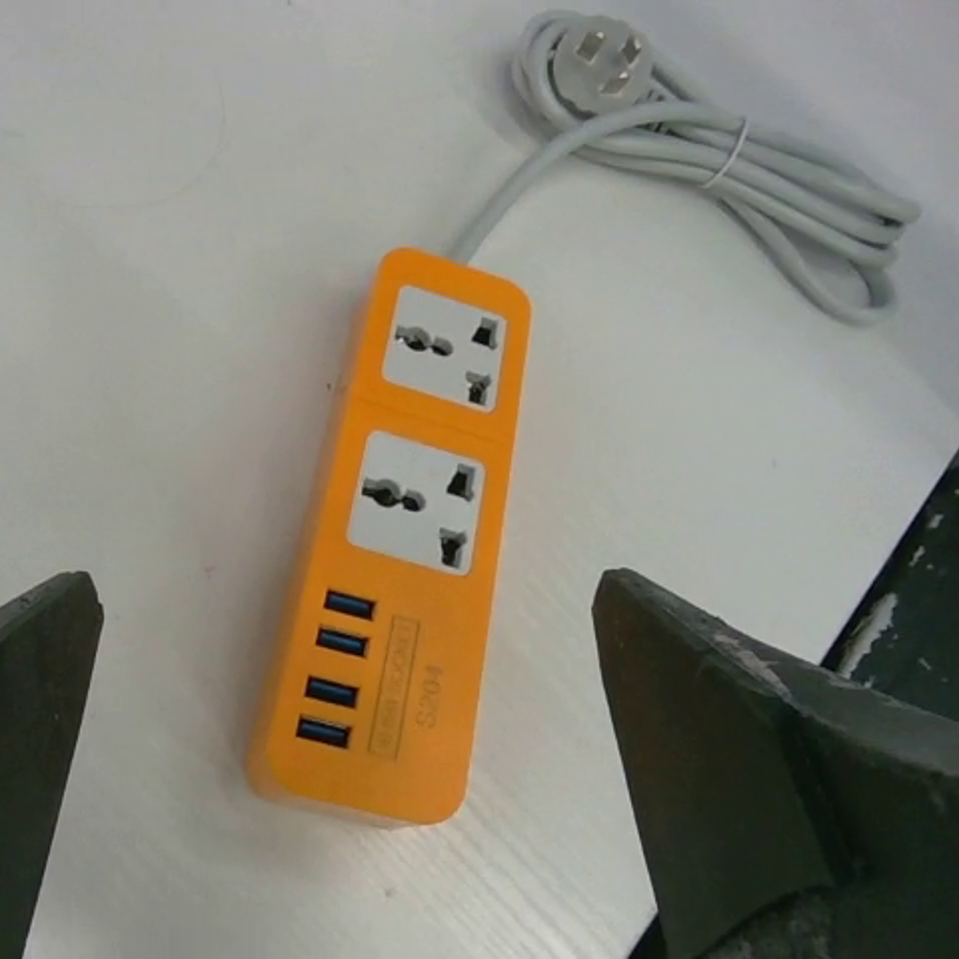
How far into the scene is the orange power strip @ (x=404, y=542), counting from the camera? I need it in mm.
Answer:
221 mm from the camera.
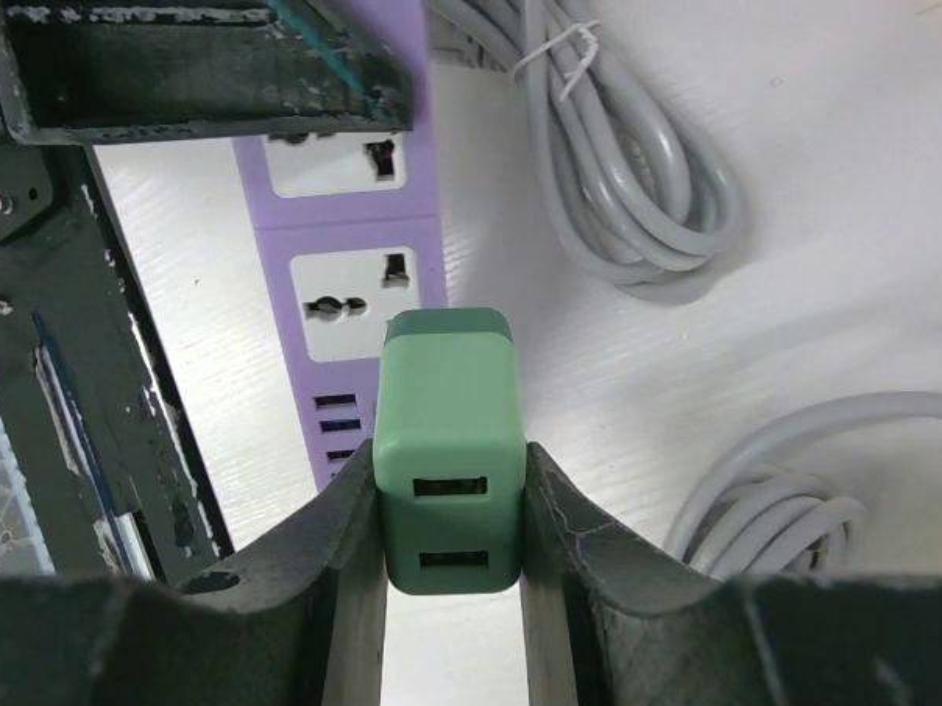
How far into the scene is the green USB plug @ (x=451, y=444), counting from the camera? I need it in mm.
Answer:
112 mm from the camera.
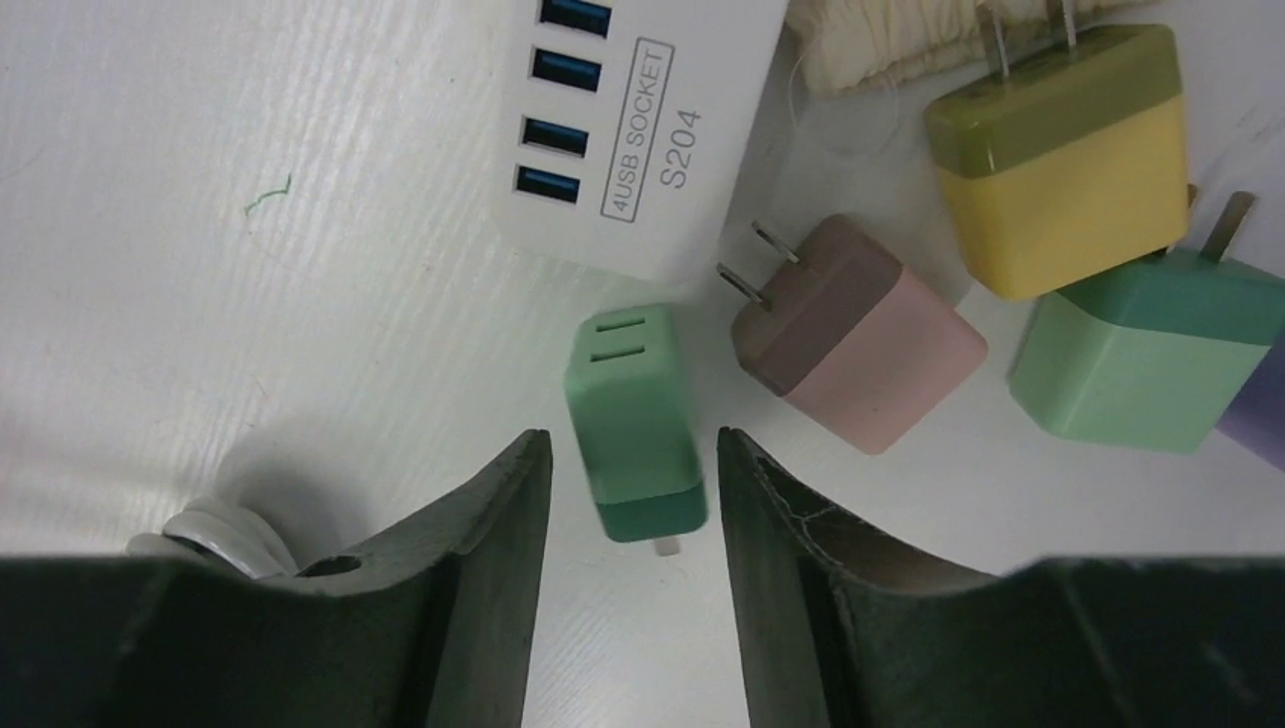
How far into the scene is the green plug @ (x=629, y=401), counting from the camera? I need it in mm.
Answer:
138 mm from the camera.
